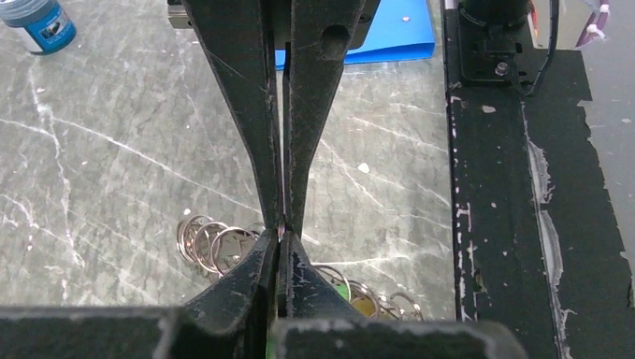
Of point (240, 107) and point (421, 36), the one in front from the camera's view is point (240, 107).
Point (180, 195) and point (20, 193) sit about 0.17 metres from each other.
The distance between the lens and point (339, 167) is 0.36 metres.
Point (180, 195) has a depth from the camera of 0.36 metres.
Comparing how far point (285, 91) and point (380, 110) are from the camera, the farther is point (380, 110).
